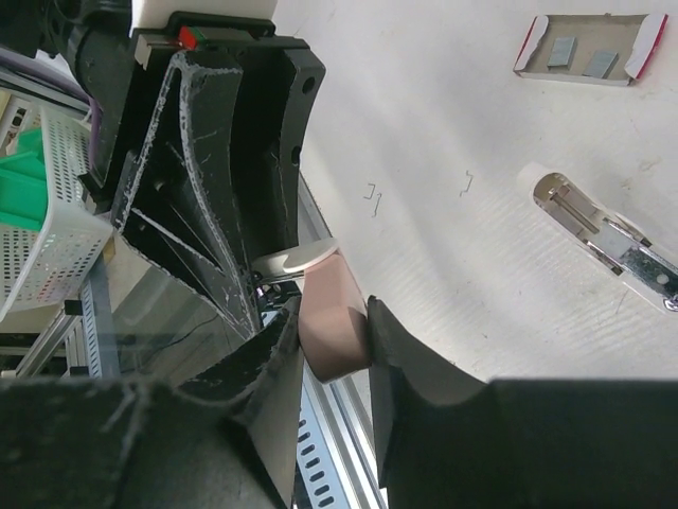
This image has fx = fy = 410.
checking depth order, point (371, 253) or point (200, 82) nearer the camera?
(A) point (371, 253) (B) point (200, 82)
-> (B) point (200, 82)
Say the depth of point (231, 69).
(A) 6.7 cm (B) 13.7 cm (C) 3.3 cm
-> (B) 13.7 cm
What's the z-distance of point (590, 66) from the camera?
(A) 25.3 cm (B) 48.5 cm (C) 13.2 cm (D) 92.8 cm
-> (A) 25.3 cm
